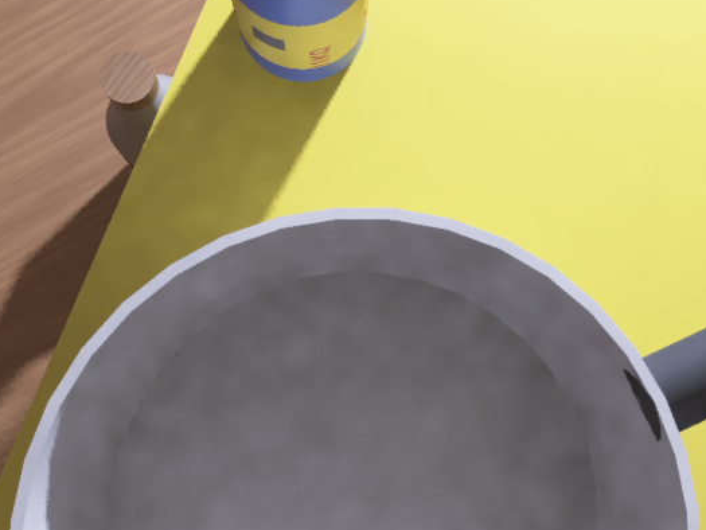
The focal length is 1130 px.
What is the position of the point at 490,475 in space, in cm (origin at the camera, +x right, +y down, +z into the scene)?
(4.5, 7.0, 37.1)

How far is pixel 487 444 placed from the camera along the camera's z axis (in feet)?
1.22

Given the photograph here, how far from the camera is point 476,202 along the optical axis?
387mm

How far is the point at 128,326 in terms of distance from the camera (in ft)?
0.96

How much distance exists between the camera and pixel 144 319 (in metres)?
0.30

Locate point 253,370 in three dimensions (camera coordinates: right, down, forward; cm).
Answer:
(-3.2, 3.5, 37.5)

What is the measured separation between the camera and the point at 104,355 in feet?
0.97

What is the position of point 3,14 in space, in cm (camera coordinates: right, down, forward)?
(-26.6, -19.2, 88.4)

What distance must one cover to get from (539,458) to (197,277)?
138 mm

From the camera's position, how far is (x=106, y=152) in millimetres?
872

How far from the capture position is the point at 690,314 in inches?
15.08

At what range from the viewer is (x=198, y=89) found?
0.39 meters

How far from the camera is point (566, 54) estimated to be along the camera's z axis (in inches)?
15.52
